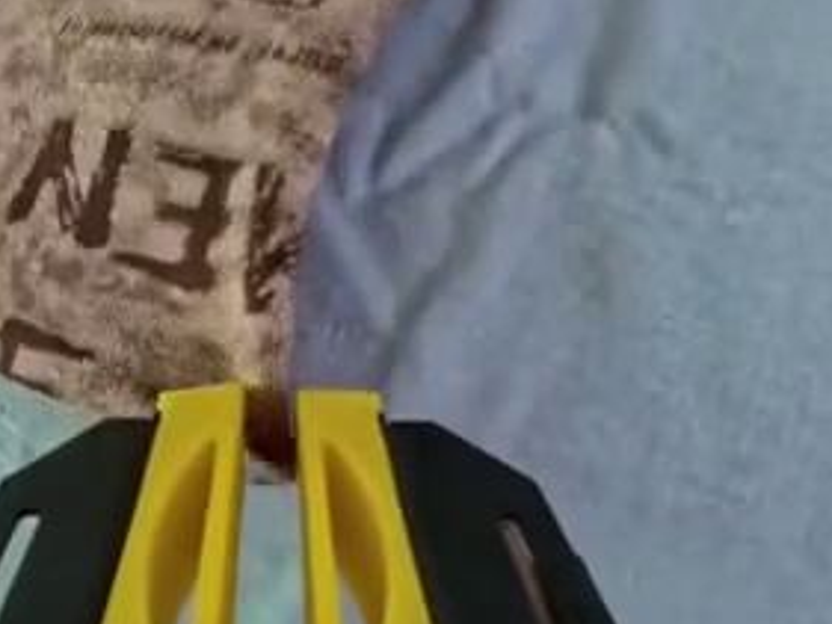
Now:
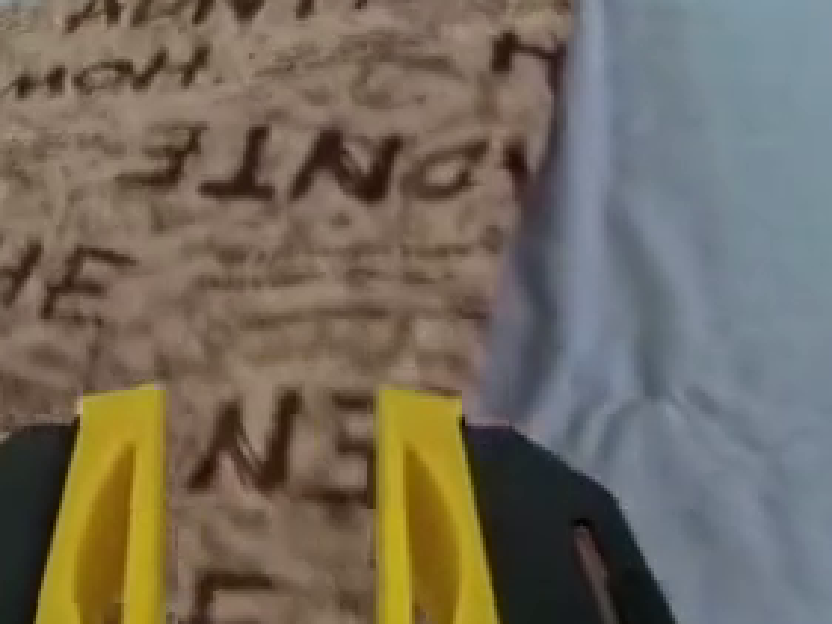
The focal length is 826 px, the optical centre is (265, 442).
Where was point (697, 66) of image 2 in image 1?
out of view
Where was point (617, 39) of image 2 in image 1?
out of view
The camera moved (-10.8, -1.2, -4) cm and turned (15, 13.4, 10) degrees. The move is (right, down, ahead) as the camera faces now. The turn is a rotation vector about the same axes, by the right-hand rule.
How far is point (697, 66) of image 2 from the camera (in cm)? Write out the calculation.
Same point in image 1: out of view, so can't triangulate
Depth ≈ 30.4 cm
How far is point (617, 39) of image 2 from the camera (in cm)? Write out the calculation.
Same point in image 1: out of view, so can't triangulate
Depth ≈ 31.9 cm
